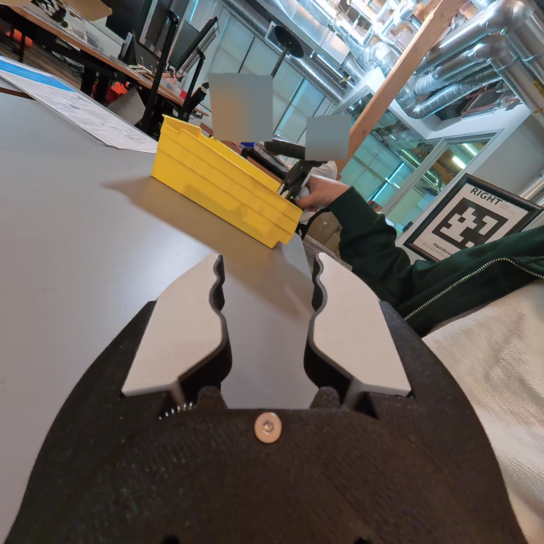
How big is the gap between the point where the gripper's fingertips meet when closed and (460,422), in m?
0.111

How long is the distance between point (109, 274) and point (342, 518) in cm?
22.0

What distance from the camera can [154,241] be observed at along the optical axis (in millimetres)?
267

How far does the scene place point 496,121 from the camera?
255.6 centimetres

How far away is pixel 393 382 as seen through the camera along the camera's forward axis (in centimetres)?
6.2

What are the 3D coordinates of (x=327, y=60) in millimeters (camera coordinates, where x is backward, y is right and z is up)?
(-4308, 1051, 3993)

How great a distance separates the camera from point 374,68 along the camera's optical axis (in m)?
3.512

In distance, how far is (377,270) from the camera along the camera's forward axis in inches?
17.61

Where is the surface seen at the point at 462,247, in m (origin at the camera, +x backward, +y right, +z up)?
(-0.819, 0.682, 0.087)

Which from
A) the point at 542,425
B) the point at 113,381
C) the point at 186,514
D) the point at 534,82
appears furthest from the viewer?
the point at 534,82

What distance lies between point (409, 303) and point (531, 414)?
0.677 ft

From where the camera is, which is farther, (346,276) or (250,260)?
(250,260)

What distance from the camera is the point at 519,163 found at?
234.9 cm

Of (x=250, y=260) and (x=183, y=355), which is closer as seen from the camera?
(x=183, y=355)

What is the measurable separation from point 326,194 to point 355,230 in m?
0.092

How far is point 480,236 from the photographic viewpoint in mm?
793

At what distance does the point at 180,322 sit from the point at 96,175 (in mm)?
340

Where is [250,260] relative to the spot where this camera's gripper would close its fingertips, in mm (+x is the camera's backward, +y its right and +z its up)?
(-239, -34, 10)

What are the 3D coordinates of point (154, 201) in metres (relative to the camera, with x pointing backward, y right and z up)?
(-0.347, -0.178, 0.107)

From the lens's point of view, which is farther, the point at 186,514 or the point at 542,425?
the point at 542,425

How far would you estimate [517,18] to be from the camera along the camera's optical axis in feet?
5.160

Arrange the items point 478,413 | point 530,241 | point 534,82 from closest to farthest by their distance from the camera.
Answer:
point 478,413 < point 530,241 < point 534,82

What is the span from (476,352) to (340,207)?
0.312 meters

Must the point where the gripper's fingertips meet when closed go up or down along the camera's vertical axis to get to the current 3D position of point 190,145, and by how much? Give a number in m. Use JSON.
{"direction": "up", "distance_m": 0.203}

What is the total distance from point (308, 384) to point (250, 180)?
0.337 meters

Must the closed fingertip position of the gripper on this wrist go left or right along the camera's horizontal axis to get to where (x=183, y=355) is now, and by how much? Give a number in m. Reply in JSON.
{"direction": "left", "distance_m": 0.026}

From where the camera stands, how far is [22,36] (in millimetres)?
2196
